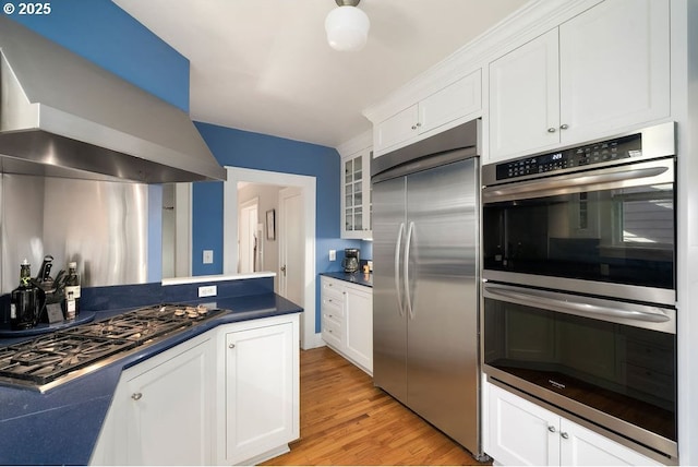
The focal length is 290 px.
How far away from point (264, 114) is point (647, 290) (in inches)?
115

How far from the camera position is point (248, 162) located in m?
3.27

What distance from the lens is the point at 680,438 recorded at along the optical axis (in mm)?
1025

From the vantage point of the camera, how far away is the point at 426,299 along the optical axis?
2.00m

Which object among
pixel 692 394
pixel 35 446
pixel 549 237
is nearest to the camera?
pixel 35 446

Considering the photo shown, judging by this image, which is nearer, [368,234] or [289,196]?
[368,234]

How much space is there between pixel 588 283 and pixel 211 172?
1.91 m

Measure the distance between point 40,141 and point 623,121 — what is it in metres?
2.28

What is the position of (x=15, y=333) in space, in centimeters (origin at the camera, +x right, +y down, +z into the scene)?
(-144, 43, 127)

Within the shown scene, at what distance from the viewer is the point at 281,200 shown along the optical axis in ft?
13.8

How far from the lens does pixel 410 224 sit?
2.13m

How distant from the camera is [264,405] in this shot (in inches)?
67.7

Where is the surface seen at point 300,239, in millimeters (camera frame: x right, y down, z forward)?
(-622, 77, 3752)

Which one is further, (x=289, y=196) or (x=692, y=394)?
(x=289, y=196)

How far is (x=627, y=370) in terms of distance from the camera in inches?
46.2

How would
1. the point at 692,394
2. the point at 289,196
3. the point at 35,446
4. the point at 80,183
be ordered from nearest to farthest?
1. the point at 35,446
2. the point at 692,394
3. the point at 80,183
4. the point at 289,196

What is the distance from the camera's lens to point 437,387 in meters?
1.94

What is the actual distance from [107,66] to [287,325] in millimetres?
1639

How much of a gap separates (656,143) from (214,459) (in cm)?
243

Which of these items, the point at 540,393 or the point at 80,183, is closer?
the point at 540,393

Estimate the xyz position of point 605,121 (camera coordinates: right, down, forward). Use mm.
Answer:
(1066, -464, 1215)

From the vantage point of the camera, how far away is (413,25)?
1609 mm

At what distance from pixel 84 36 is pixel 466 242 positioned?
7.17 ft
